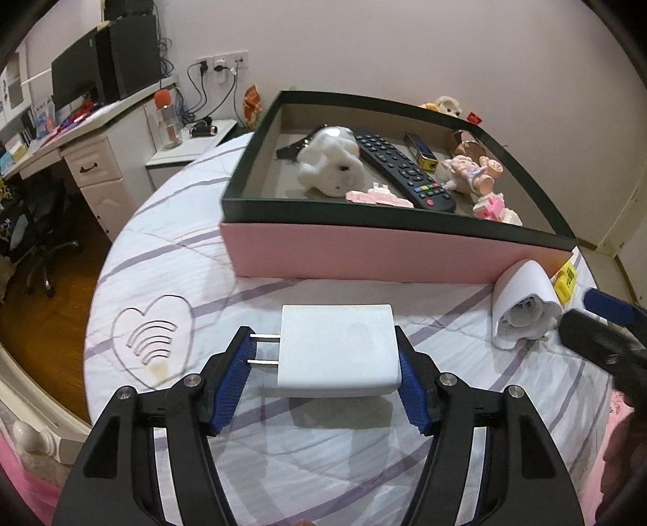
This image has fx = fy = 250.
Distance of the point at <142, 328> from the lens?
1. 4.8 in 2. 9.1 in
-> 1.
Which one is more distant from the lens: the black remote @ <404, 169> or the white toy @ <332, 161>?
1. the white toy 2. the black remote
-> 2.
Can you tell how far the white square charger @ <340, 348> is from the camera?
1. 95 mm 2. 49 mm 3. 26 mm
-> 1.
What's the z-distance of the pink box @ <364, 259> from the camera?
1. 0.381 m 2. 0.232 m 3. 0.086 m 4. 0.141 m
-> 4.
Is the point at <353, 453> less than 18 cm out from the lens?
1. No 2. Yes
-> 2.
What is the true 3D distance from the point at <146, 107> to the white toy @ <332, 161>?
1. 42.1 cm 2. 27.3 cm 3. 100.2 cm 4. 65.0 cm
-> 3.
